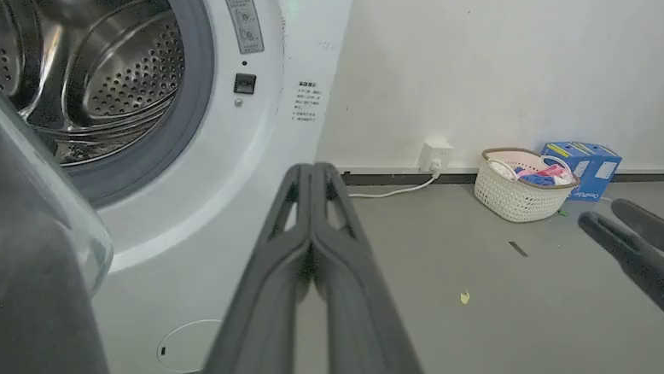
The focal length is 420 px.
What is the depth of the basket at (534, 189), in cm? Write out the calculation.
Real span ≈ 28.1 cm
Edges: (477, 175), (567, 197)
Span in pixels = √((567 − 477)² + (197 − 175)²) = 93 px
Depth = focal length × real span / span in pixels = 420 × 28.1 / 93 = 126.9 cm
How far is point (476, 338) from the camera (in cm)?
84.9
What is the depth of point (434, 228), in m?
1.17
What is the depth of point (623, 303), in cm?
105.1
